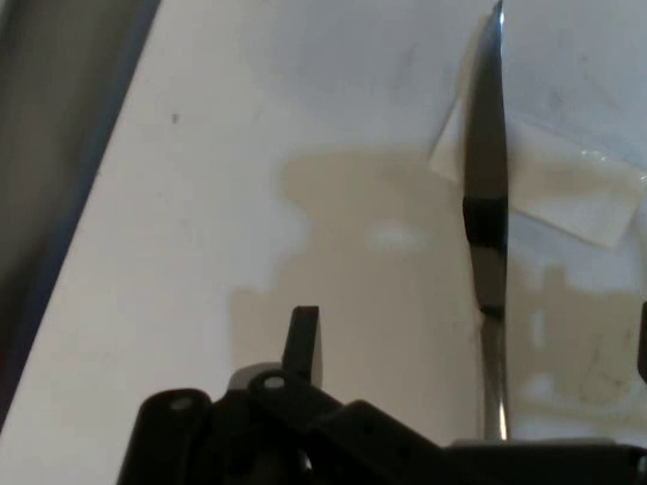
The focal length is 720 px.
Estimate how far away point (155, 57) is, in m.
0.322
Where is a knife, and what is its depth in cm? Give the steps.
Location: (485, 163)
Edge pixels: (464, 220), (507, 220)
Size in the image = 507 - 464 = 43 px
Physical size ≈ 1.6 cm
Distance = focal length * physical size / size in the image = 720 * 1.6 / 43 = 26.8 cm
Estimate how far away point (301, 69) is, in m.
0.304
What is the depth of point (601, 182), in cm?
26.4
